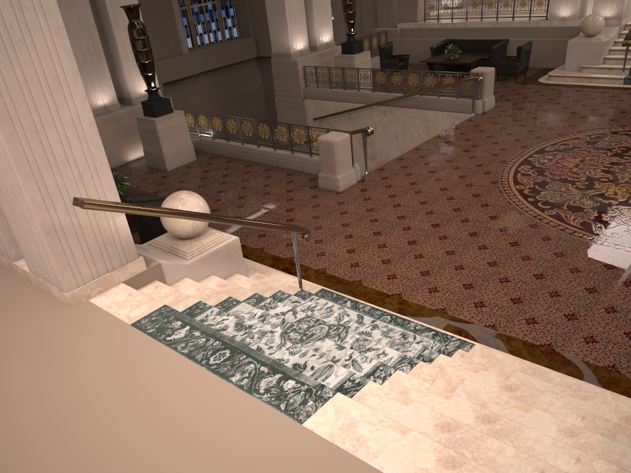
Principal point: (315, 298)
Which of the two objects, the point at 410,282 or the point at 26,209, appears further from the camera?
the point at 410,282

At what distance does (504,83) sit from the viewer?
13384 millimetres

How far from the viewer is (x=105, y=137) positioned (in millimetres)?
10629

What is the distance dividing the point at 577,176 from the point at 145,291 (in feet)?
21.5

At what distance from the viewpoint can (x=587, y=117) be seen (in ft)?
34.1

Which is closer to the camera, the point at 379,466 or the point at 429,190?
the point at 379,466

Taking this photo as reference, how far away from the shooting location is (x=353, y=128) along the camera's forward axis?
44.9ft

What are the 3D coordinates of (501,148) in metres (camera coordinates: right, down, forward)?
(3.25, -2.63, 9.48)

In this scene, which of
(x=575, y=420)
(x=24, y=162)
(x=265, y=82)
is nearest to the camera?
(x=575, y=420)

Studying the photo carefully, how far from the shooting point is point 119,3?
1038 centimetres

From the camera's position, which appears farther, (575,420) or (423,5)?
(423,5)

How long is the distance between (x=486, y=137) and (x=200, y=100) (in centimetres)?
1358

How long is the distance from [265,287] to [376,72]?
12.9 meters

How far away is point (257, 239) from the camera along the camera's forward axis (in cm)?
743

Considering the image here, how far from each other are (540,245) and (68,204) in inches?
202

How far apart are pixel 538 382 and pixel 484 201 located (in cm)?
417

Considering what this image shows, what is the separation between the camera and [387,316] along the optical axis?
5.32m

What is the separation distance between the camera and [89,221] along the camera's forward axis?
4403 mm

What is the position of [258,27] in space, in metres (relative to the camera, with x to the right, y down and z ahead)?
(-2.17, -10.34, 20.68)

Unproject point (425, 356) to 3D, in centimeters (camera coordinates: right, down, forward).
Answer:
(87, 45, 428)

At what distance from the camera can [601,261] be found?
19.8 ft

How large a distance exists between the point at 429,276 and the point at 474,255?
28.0 inches

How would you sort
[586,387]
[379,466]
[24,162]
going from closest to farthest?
1. [379,466]
2. [24,162]
3. [586,387]
